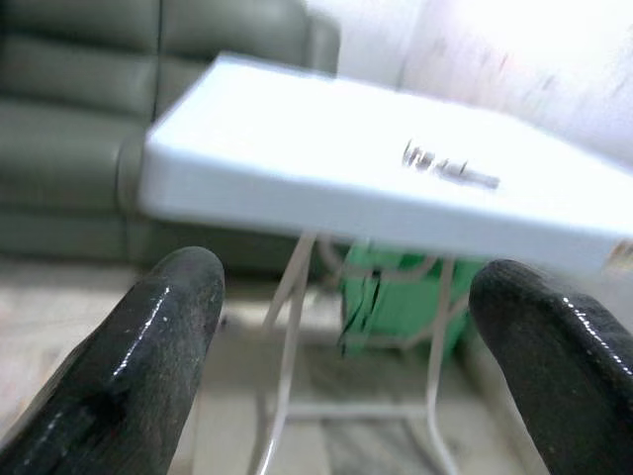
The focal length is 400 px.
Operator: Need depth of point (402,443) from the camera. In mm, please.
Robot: 901 mm
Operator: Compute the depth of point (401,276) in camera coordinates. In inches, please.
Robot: 32.8 in
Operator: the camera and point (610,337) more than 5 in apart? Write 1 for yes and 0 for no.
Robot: 0
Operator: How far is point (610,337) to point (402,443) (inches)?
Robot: 37.9 in
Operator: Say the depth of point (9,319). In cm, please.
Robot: 95.6 cm
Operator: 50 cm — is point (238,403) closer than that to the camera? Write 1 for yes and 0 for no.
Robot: 0
